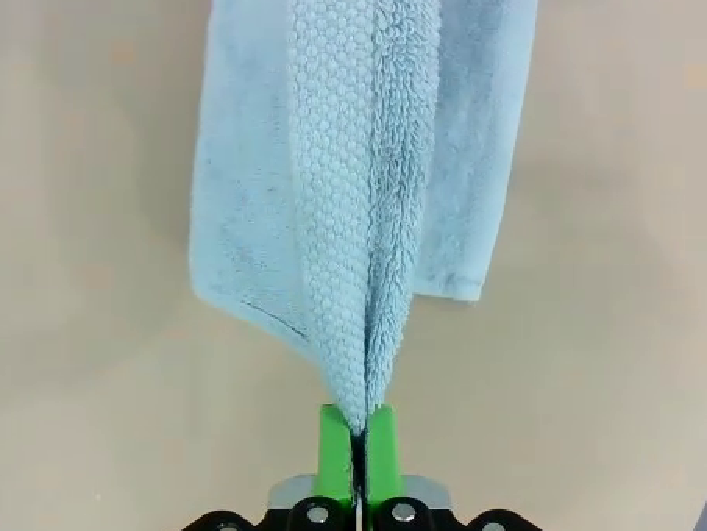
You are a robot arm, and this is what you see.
Compare pixel (195, 3) with pixel (675, 509): which one is closer to the camera?
A: pixel (675, 509) B: pixel (195, 3)
B
Compare pixel (31, 472) with pixel (306, 513): which one is closer to the camera?
A: pixel (31, 472) B: pixel (306, 513)
B
how far between pixel (306, 513) and pixel (83, 264)
A: 9.0 inches B: 31.7 inches C: 16.9 inches
A
distance camera pixel (83, 264)
A: 23.6 inches B: 5.1 inches C: 50.5 inches D: 11.0 inches
D
distance camera pixel (155, 231)
A: 6.0 inches B: 11.0 inches
B
